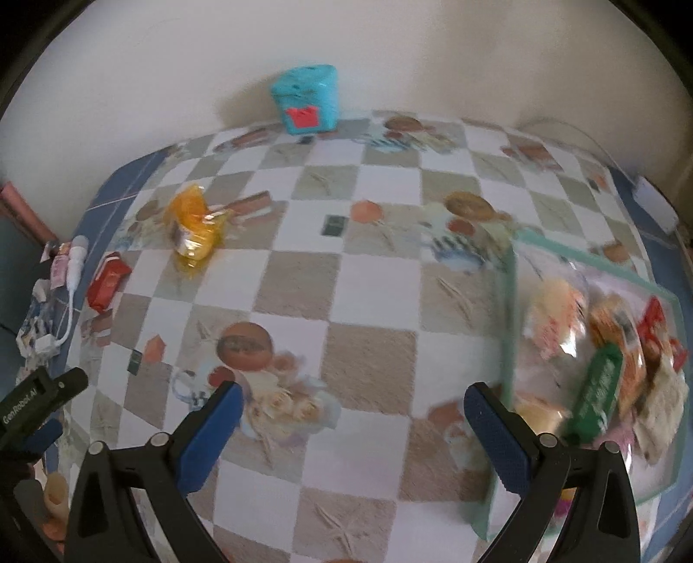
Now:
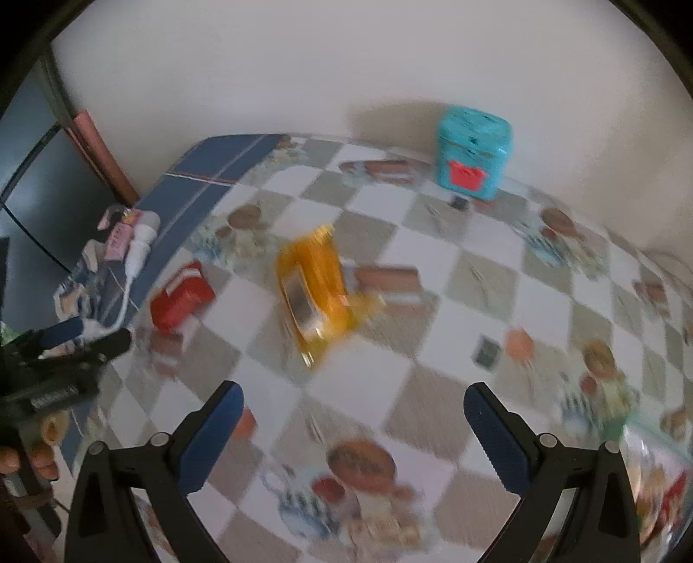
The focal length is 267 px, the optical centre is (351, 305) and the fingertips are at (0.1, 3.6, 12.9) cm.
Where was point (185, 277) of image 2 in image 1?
[106, 262]
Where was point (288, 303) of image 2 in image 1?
[174, 245]
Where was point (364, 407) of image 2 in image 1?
[237, 297]
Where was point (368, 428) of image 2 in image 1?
[242, 312]
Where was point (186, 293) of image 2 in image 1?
[109, 273]
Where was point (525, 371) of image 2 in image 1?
[377, 228]
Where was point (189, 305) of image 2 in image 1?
[112, 282]
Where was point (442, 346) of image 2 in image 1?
[293, 232]
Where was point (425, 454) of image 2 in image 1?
[295, 318]
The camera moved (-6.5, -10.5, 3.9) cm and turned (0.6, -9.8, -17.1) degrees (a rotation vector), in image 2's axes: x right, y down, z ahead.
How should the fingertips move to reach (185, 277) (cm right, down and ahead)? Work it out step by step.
In image 1: (106, 262)
Lens distortion: too large to triangulate
Depth by eye ~ 23.6 cm
Right of the camera ~ -17.1 cm
Down from the camera ~ -2.8 cm
From the fingertips = (right, down, depth) - fingertips = (-17.1, -2.8, 23.6) - (0.1, 3.6, 12.9) = (-17.2, -6.4, 10.7) cm
Would the fingertips close on that exact spot? no
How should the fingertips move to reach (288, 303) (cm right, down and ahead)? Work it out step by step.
In image 1: (174, 245)
Lens distortion: too large to triangulate
Depth by eye ~ 20.0 cm
Right of the camera = (x - centre x) * depth / focal length = (288 - 351) * 20.0 / 267 = -4.7 cm
Down from the camera = (y - centre y) * depth / focal length = (303 - 305) * 20.0 / 267 = -0.1 cm
From the fingertips = (right, down, depth) - fingertips = (-4.7, -0.1, 20.0) - (0.1, 3.6, 12.9) = (-4.8, -3.7, 7.1) cm
Would the fingertips close on that exact spot? no
